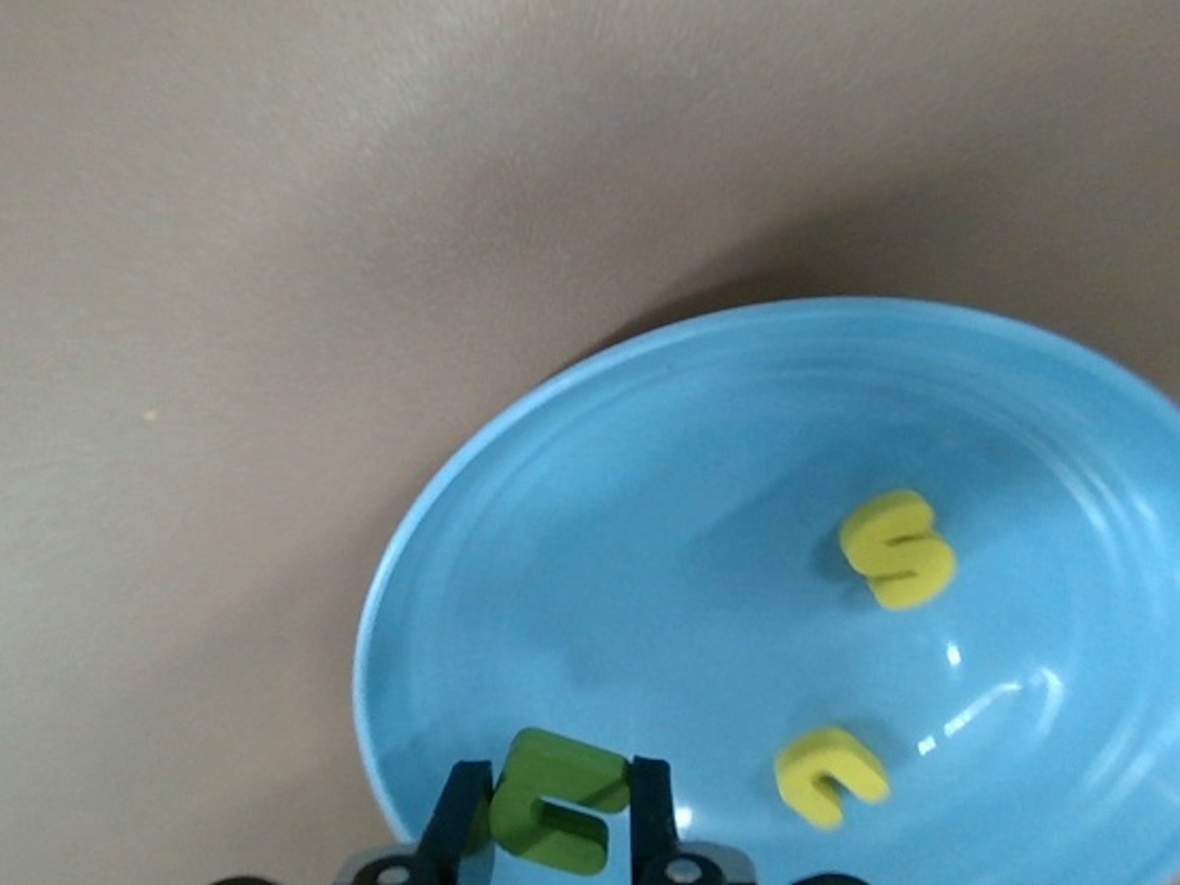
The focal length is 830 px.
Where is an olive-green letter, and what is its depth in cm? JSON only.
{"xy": [557, 801], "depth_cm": 15.3}
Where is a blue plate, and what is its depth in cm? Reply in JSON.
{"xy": [625, 531], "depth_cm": 17.9}
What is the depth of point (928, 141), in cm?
15.0
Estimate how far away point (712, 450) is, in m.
0.169
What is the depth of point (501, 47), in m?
0.146
